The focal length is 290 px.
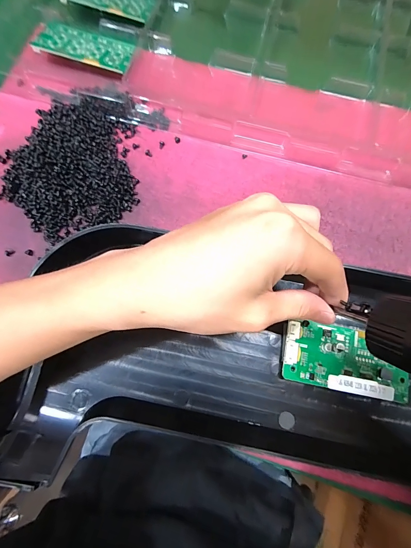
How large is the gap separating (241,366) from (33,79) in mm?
333

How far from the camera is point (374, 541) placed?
557 mm

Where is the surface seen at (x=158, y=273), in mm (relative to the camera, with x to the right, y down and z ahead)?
(-24, 0, 149)

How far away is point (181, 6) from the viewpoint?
12.65 inches

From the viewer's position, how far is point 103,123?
27.8 centimetres

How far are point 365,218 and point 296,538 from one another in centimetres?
35.1

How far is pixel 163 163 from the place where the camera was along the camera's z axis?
0.905 ft

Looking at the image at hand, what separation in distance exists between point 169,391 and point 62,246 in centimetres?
13.4

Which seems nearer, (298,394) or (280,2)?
(298,394)

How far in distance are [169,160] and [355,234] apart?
18.3cm

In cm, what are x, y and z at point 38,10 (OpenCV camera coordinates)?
(-16.7, -26.5, 29.6)

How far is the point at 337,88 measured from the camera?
0.956 feet

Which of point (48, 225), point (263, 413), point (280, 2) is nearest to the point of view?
point (263, 413)

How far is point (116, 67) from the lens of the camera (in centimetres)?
28.2

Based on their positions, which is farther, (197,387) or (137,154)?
(137,154)

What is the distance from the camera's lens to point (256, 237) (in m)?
0.135

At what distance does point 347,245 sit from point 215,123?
16.8 centimetres

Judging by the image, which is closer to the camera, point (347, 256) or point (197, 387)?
point (197, 387)

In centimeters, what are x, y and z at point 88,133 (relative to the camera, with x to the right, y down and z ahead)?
(-10.8, -12.9, 27.1)

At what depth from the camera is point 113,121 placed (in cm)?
28.0

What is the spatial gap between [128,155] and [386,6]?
0.321 metres

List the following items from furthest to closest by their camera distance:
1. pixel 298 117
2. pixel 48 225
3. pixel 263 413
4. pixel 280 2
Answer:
pixel 280 2 → pixel 298 117 → pixel 48 225 → pixel 263 413

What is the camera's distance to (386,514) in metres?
0.542
